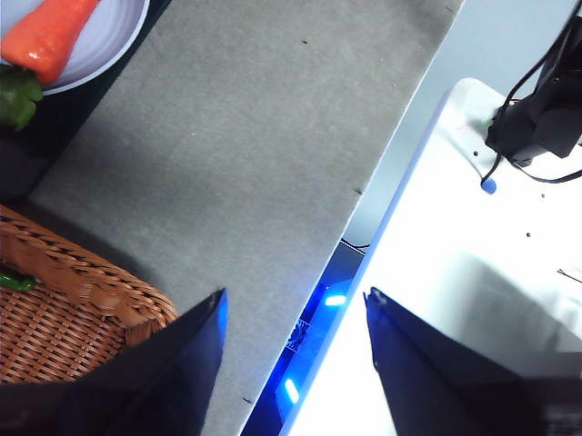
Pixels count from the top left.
Measured horizontally, which side edge of the photo is a shorter distance from the carrot: right or left? -> left
As a diptych made by cutting this image in two, which panel shows the green pepper seen at (x=13, y=281), left or right? -> left
